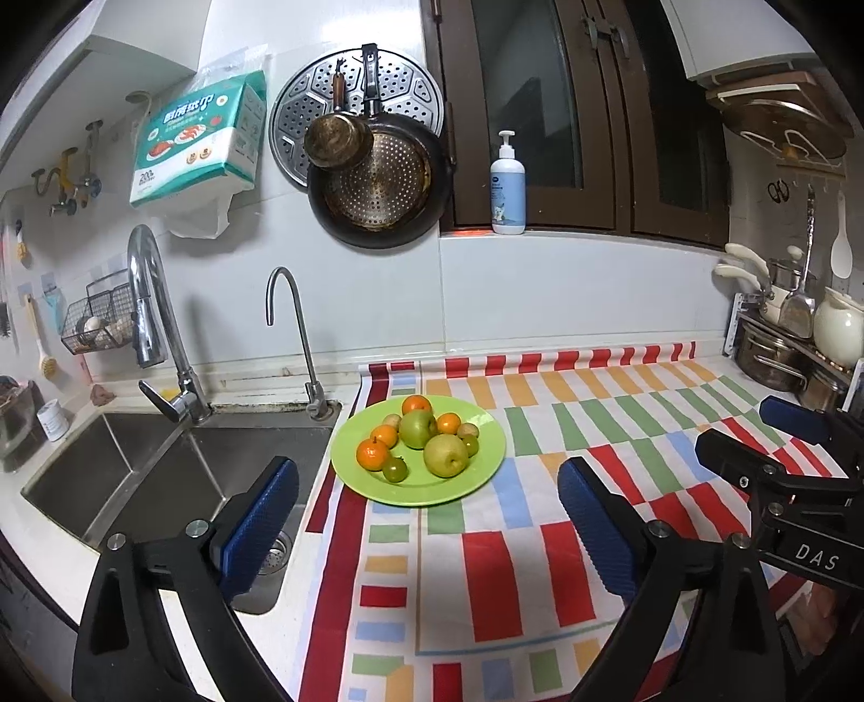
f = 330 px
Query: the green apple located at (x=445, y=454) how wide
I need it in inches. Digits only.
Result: 2.0
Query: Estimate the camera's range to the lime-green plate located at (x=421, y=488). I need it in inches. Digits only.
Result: 13.5
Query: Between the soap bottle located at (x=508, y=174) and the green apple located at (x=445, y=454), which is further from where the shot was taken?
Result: soap bottle
